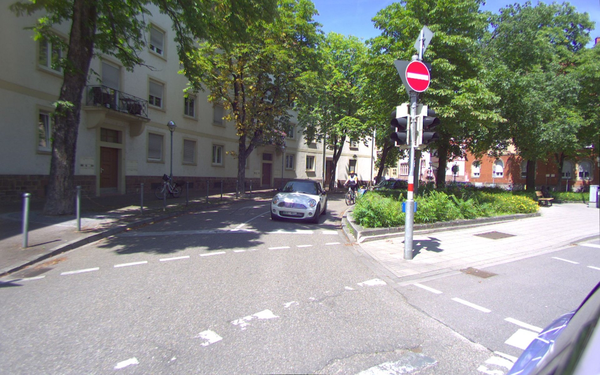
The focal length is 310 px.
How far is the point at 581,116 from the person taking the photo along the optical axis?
22032 millimetres

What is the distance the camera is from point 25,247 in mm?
5700

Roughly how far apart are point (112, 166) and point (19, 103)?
5.21 metres

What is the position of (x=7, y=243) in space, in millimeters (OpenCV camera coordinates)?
(-5485, 1098, 5895)

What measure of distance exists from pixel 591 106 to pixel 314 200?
24.7 meters

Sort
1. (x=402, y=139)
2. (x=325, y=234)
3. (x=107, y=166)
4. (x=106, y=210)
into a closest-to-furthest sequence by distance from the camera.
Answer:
(x=402, y=139), (x=325, y=234), (x=106, y=210), (x=107, y=166)

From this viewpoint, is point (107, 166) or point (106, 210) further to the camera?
point (107, 166)

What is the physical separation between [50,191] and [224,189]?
48.7ft

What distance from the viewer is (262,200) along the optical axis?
18386 mm

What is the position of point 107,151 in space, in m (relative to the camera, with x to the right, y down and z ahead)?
(-9.40, -1.58, 15.50)

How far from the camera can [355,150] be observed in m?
37.6

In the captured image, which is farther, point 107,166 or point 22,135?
point 107,166

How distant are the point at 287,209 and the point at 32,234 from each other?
640cm

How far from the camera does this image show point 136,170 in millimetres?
17096

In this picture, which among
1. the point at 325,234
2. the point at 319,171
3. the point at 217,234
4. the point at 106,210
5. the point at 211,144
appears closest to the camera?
the point at 217,234

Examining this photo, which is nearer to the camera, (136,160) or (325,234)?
(325,234)

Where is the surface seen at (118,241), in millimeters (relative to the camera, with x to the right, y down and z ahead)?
(-3949, 1236, 6919)

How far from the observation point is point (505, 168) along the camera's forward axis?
43.7m

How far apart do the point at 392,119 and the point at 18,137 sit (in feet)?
41.9

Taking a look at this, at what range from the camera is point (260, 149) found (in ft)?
90.7

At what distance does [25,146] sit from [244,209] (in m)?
8.21

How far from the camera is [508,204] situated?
12.5 m

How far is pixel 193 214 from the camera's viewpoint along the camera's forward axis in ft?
37.5
